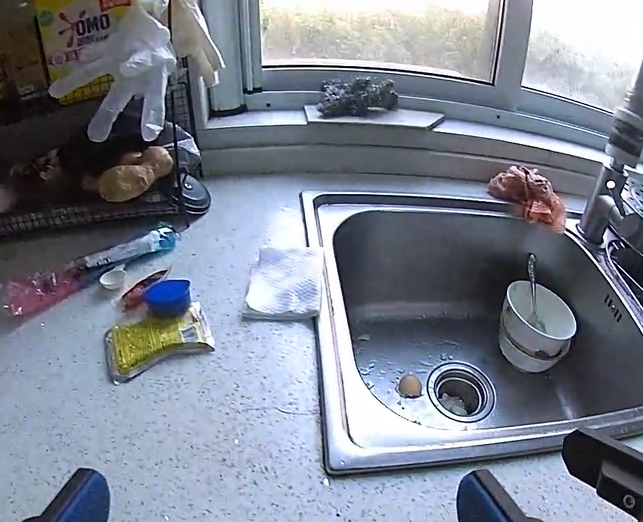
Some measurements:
Q: Quick one: depth of point column 146, row 339? Answer in a sentence.
A: Point column 146, row 339 appears at a camera distance of 36.1 cm.
Q: Estimate the real-world distance between point column 146, row 339 and point column 491, row 502. Answer in a sentence.
A: A string stretched from point column 146, row 339 to point column 491, row 502 would measure 34.1 cm.
Q: In terms of distance from the camera, by what margin does point column 199, row 121 exceed point column 456, row 451? Answer in a sentence.
A: Seen from the camera, point column 199, row 121 lies further off than point column 456, row 451 by about 30.7 cm.
Q: How far away does point column 236, row 21 sit from the point where this was shot? Answer in a sentence.
A: In camera coordinates, point column 236, row 21 has a depth of 57.0 cm.
Q: Of point column 491, row 502 and point column 423, row 260, which sits deeper in the scene? Answer in a sentence.
A: Checking point column 491, row 502 against point column 423, row 260, the farther from the camera turns out to be point column 423, row 260.
Q: Between point column 423, row 260 and point column 199, row 121, what's the distance? Answer in a sentence.
A: The distance separating point column 423, row 260 and point column 199, row 121 is roughly 39.5 cm.
Q: Estimate how far from the lens point column 620, row 481 is. Answer in a sentence.
A: Measured from the camera, point column 620, row 481 is 8.9 cm away.
